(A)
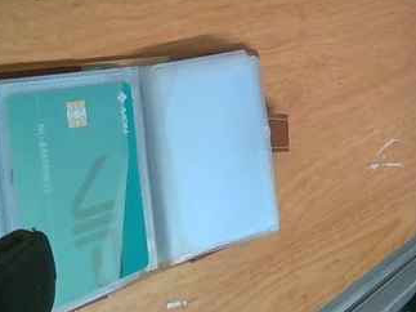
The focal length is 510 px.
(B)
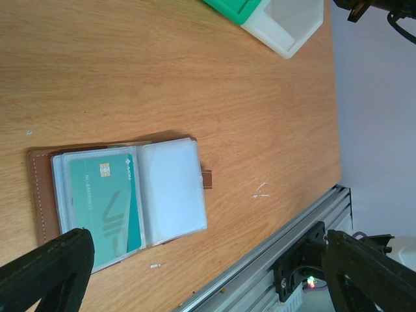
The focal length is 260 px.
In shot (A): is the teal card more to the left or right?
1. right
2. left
2
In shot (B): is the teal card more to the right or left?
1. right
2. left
2
